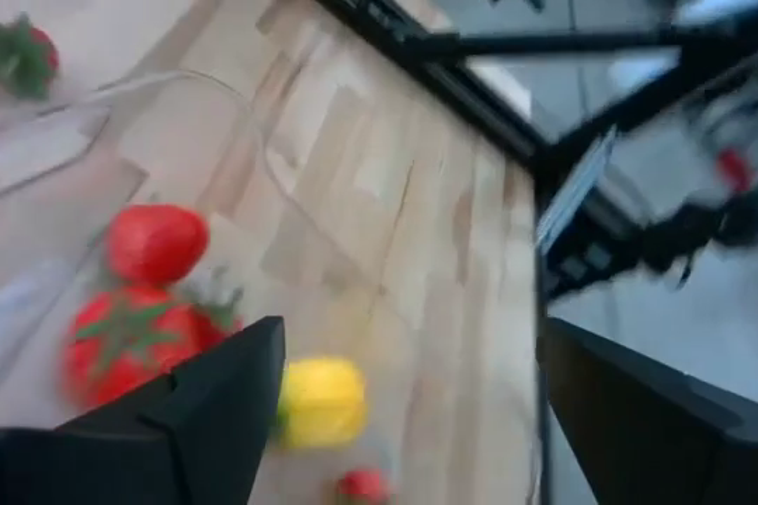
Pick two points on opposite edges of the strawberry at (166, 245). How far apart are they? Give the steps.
True span ≈ 4.7 cm
Endpoints: (105, 240), (204, 249)
Apparent span = √((204 − 105)² + (249 − 240)²) = 99 px
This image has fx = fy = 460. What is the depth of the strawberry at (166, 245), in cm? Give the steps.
Depth = focal length × true span ÷ apparent span = 460 × 4.7 ÷ 99 = 21.8 cm
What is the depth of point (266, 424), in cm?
9.4
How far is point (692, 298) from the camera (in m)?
3.41
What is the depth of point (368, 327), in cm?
33.2
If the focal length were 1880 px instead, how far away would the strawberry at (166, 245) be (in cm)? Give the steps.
Depth = focal length × true span ÷ apparent span = 1880 × 4.7 ÷ 99 = 89.3 cm
